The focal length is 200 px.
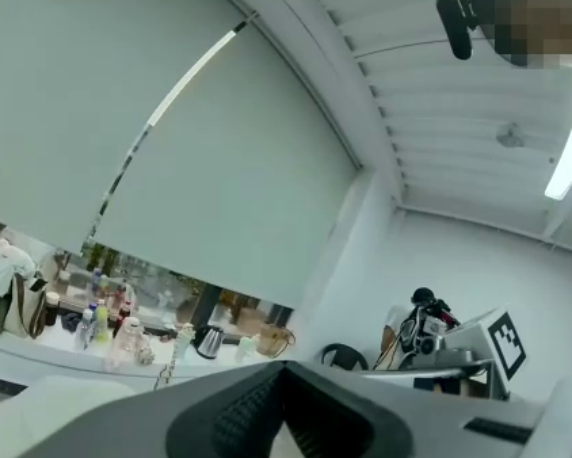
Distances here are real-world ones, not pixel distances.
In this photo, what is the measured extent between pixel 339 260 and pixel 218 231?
1205 millimetres

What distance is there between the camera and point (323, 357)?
6.424 ft

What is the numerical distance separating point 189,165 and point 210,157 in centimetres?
14.3

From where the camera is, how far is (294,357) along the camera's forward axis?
1672 millimetres

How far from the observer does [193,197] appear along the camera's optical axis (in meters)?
1.124

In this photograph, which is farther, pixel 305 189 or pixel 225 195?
pixel 305 189

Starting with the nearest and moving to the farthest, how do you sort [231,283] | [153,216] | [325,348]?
[153,216]
[231,283]
[325,348]

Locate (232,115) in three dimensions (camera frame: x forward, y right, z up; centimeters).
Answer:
(122.4, -33.2, 72.3)

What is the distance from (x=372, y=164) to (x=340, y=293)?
5.088 ft

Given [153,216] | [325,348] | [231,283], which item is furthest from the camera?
[325,348]

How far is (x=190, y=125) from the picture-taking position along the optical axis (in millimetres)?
1061

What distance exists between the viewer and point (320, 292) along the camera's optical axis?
186.8 cm

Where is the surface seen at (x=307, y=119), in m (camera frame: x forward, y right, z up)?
(1.670, 0.175, 0.929)

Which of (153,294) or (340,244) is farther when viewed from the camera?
(340,244)

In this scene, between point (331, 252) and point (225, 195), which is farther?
point (331, 252)

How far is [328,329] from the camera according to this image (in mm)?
2003

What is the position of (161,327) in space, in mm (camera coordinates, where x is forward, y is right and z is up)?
(1155, -851, -643)

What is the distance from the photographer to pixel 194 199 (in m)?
1.130

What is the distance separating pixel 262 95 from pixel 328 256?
1512 millimetres

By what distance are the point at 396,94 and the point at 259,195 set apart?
1.592 meters

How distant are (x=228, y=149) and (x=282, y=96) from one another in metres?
0.644

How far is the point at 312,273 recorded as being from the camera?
1.980m

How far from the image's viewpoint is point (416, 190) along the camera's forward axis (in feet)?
8.962
